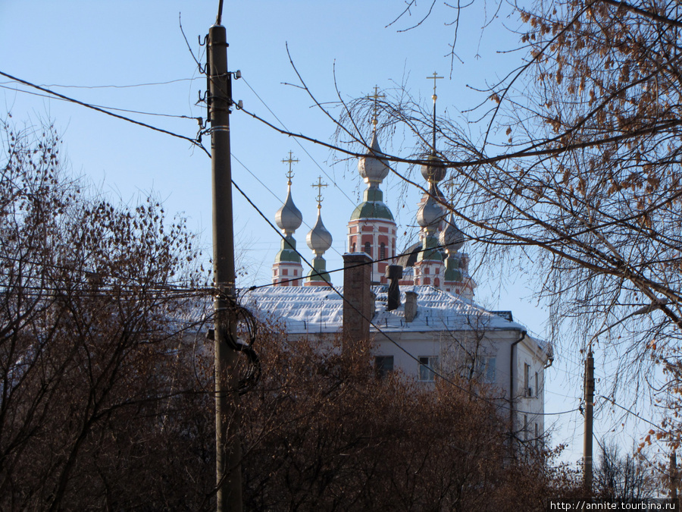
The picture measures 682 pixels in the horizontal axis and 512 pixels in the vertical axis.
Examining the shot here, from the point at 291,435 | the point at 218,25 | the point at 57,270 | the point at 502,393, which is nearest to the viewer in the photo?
the point at 218,25

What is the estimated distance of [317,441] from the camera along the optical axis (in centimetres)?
2664

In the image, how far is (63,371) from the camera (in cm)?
1747

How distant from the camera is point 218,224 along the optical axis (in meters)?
14.6

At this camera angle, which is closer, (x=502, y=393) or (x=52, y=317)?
(x=52, y=317)

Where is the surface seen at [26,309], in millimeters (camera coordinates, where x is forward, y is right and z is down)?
(17672, -3235, 545)

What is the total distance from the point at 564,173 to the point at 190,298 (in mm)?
9750

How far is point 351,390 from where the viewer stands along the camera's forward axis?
28.7m

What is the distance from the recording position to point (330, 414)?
2670cm

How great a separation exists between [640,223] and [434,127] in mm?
1468

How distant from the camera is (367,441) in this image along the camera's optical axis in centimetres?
2787

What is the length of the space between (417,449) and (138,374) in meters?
11.3

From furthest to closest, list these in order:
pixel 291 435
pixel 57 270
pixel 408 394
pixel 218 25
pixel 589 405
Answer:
1. pixel 408 394
2. pixel 291 435
3. pixel 589 405
4. pixel 57 270
5. pixel 218 25

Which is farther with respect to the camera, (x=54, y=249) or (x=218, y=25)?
(x=54, y=249)

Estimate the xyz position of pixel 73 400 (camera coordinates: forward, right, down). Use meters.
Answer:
(19.08, -2.97, 1.61)

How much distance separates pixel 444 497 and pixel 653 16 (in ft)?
70.9

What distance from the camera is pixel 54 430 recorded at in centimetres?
1881

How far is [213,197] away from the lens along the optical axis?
1470 cm

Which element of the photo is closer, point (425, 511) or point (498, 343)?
point (425, 511)

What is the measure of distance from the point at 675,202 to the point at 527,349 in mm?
50802

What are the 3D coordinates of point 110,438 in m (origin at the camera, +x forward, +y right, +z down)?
(21.42, -2.87, 2.27)

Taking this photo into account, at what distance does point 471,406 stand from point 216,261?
76.2ft

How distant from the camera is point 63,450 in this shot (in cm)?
1742
